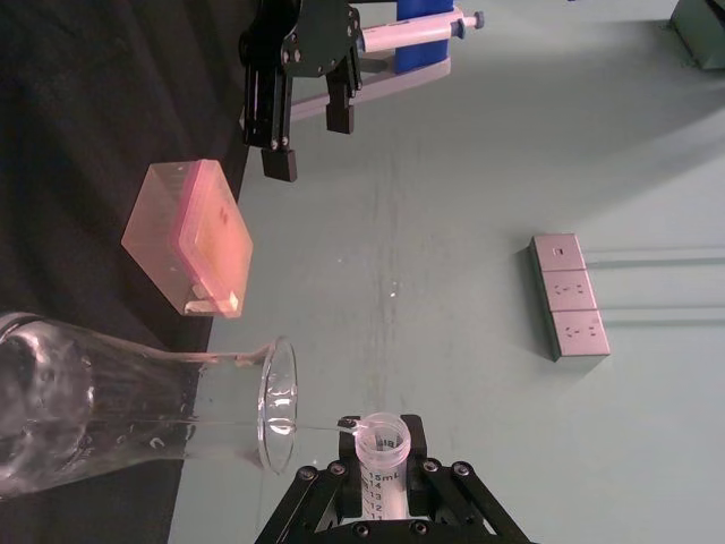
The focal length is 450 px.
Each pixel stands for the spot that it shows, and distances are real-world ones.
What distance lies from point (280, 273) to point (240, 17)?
0.484 m

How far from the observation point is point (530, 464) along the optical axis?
2.316 feet

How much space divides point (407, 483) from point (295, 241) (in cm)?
84.7

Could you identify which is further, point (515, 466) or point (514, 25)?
point (514, 25)

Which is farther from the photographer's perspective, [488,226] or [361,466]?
[488,226]

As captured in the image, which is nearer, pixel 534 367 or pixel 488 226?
pixel 534 367

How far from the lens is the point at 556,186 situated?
1003mm

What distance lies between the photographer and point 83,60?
28.6 centimetres

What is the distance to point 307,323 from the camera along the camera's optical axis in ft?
2.818

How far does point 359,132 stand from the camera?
1123 millimetres

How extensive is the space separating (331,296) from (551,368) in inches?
16.77

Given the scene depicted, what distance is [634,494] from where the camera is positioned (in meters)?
0.676

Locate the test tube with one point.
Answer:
(382, 448)

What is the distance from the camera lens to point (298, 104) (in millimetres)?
566

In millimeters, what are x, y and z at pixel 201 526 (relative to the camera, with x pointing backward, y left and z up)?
(-690, 249, -396)

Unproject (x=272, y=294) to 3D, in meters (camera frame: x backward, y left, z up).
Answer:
(-0.896, 0.177, -0.043)

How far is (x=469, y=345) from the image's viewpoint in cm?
81.9

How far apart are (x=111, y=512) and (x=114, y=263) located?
0.562ft
